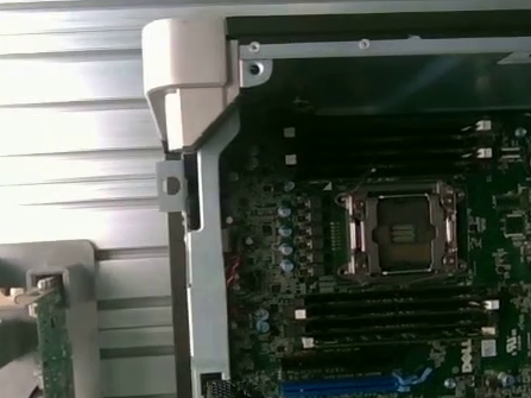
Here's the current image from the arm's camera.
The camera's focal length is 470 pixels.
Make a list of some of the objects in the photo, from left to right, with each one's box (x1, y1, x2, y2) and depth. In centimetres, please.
- silver CPU chip: [337, 182, 460, 277], 36.1 cm
- blue plastic part: [393, 367, 432, 392], 35.3 cm

